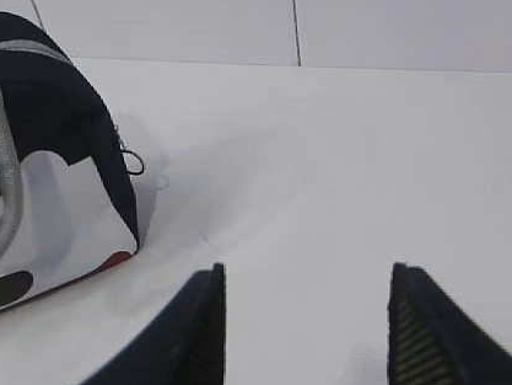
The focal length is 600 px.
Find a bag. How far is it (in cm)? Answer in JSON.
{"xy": [25, 201], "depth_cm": 46.7}
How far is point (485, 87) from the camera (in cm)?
76.0
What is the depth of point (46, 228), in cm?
48.8
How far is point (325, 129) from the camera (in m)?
0.714
